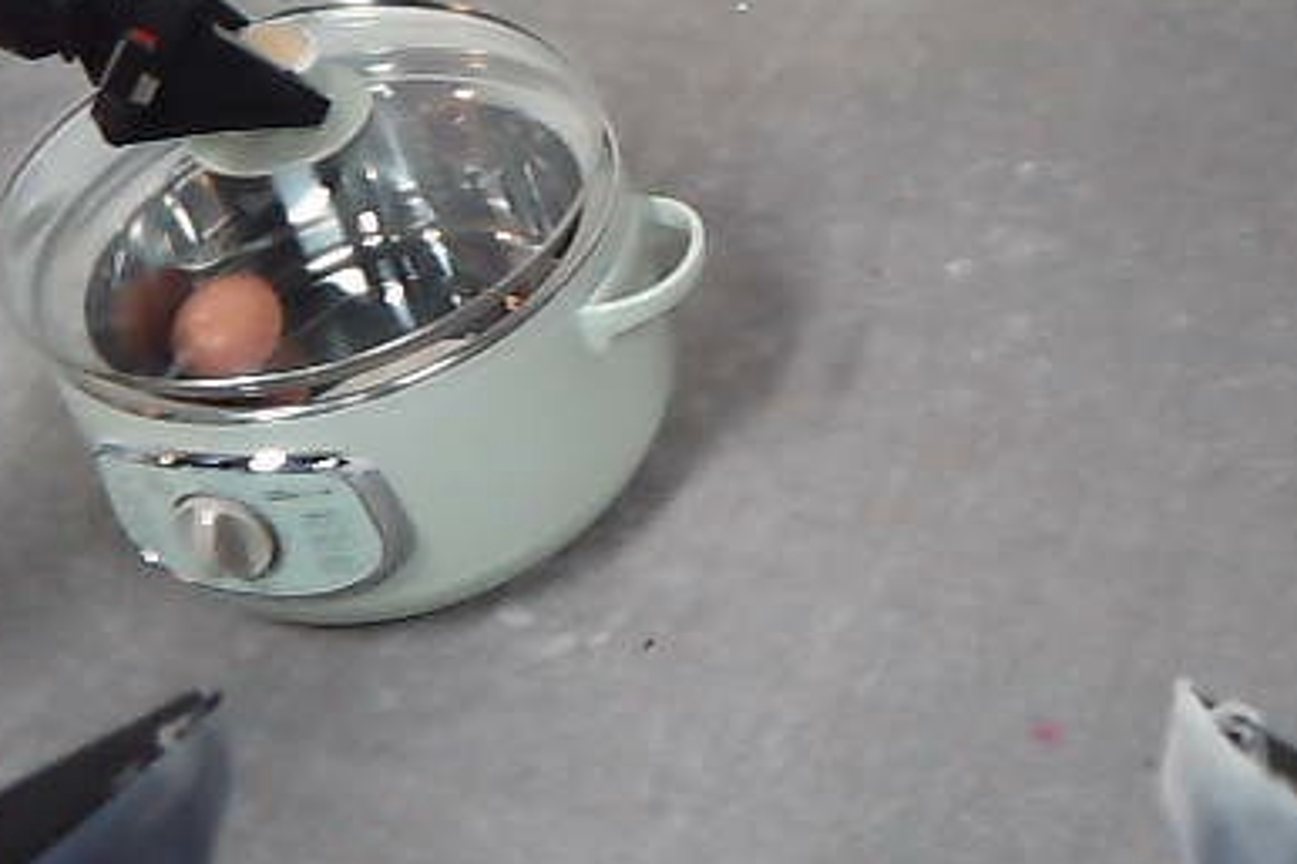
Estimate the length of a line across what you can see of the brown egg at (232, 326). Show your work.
True size ≈ 4.5 cm
Edges: (173, 326), (283, 326)
Size in pixels = 283 − 173 = 110 px
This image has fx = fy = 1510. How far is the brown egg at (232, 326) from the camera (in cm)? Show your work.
Distance from the camera = focal length × true size / size in pixels = 1510 × 4.5 / 110 = 61.8 cm
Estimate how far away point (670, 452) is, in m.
0.667
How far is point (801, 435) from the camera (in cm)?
66.4
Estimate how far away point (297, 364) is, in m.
0.662
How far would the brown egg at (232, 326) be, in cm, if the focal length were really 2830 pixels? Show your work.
Distance from the camera = focal length × true size / size in pixels = 2830 × 4.5 / 110 = 115.8 cm
